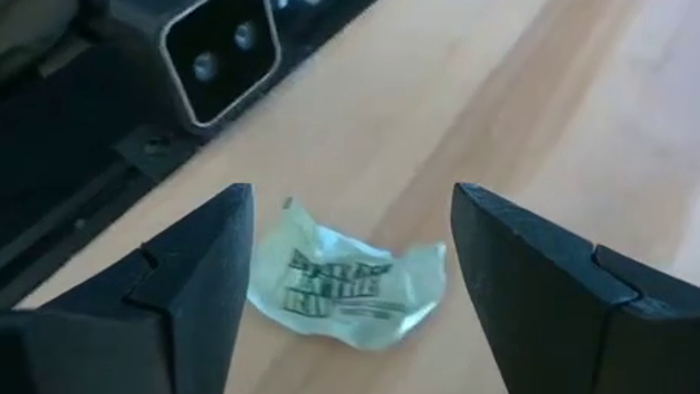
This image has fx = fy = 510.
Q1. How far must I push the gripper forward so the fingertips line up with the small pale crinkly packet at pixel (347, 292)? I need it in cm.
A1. 1.6 centimeters

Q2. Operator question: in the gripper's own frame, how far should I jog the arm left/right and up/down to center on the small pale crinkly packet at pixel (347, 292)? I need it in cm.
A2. 0.2 centimeters to the left; 3.5 centimeters down

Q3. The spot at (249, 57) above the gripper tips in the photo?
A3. yes

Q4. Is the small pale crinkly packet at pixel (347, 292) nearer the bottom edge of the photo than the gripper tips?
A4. yes

